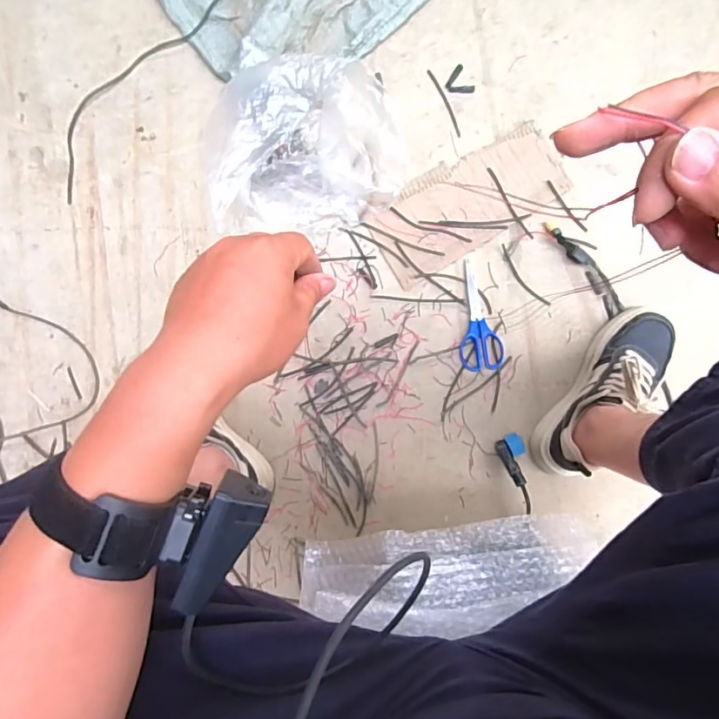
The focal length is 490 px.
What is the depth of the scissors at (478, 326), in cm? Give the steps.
Opposite edges: (467, 259), (467, 370)
Actual size across the view ≈ 16.6 cm
Size in pixels = 370 − 259 = 111 px
Distance from the camera = focal length × actual size ÷ size in pixels = 490 × 16.6 ÷ 111 = 73.3 cm
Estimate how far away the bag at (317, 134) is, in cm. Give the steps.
Opposite edges: (204, 146), (404, 147)
Actual size across the view ≈ 27.5 cm
Size in pixels = √((404 − 204)² + (147 − 146)²) = 200 px
Distance from the camera = focal length × actual size ÷ size in pixels = 490 × 27.5 ÷ 200 = 67.4 cm
